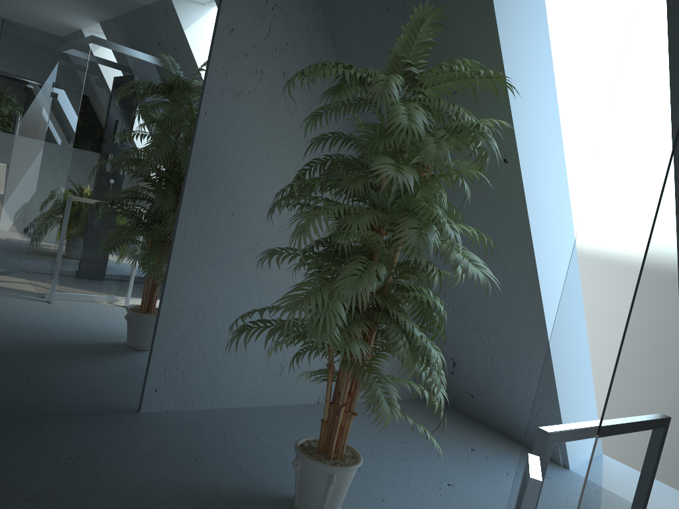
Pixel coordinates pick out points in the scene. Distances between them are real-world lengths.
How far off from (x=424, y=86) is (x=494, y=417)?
8.03 ft

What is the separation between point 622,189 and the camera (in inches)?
25.2

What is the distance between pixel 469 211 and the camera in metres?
3.07

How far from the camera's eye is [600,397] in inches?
25.6

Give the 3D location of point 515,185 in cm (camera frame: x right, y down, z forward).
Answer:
(82, -32, 273)

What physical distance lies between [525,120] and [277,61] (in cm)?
130

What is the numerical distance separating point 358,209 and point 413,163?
0.44 m

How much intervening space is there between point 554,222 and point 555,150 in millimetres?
355

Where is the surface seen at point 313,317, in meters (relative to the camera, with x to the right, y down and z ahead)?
(-0.09, 0.21, 1.94)

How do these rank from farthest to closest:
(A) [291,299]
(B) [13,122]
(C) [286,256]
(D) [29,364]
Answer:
(D) [29,364] > (B) [13,122] > (C) [286,256] > (A) [291,299]

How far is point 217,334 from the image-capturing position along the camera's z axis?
317 centimetres

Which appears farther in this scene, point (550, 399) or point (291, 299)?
point (291, 299)

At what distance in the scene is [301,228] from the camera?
1927 mm

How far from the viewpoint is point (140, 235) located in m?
2.82

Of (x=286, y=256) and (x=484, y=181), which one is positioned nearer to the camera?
(x=286, y=256)

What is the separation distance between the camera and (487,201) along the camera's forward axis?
2.93 meters

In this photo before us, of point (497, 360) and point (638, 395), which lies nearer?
point (638, 395)

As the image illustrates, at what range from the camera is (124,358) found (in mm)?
2895

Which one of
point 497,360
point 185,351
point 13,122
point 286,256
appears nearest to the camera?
point 286,256

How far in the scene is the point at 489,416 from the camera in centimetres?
392

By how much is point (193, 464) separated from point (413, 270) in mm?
1280

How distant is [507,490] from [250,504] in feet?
4.62

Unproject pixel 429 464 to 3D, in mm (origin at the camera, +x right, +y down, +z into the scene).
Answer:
(479, 1123, 3136)
